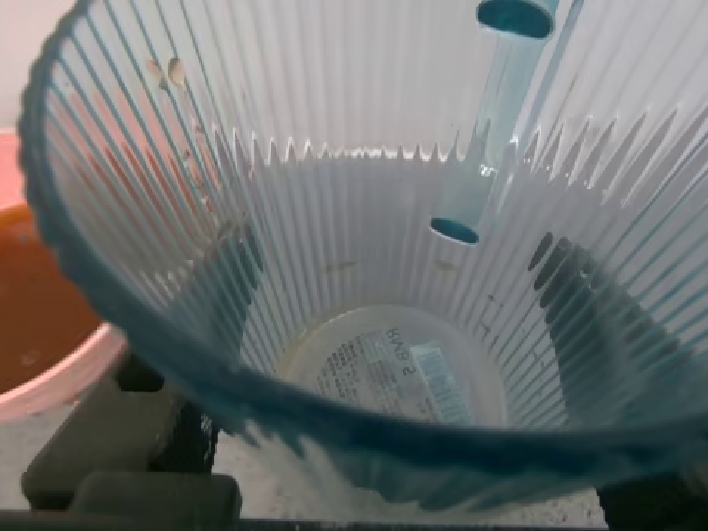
[request] How far from the spot at pixel x=9, y=111 is the spot at pixel x=18, y=320? In inches, please. Round it. Answer in JSON.
[reply] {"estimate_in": 5}
[request] please estimate depth for the spot at pixel x=9, y=111
In inches, please. Round it. Answer in JSON.
[reply] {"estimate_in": 11}
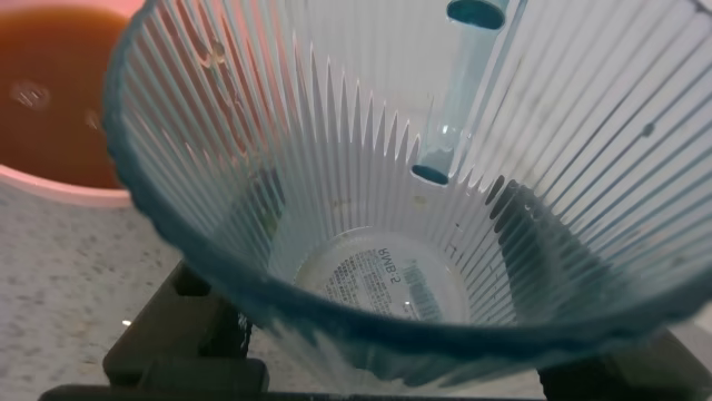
[request] How far from the spot at pixel x=43, y=291 is the spot at pixel x=52, y=46? In inches, please. Round it. Answer in JSON.
[reply] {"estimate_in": 5}
[request] please estimate depth for the spot at pixel x=35, y=357
In inches, please. Round it. Answer in JSON.
[reply] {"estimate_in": 6}
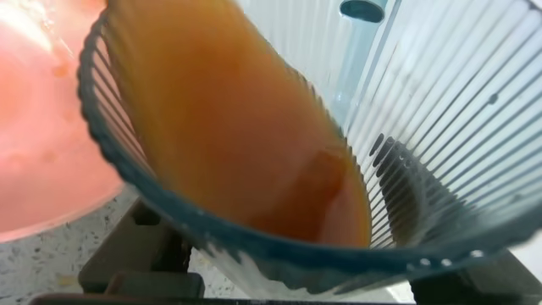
[request] please estimate depth for the spot at pixel x=69, y=255
In inches, please. Round it. Answer in JSON.
[reply] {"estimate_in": 6}
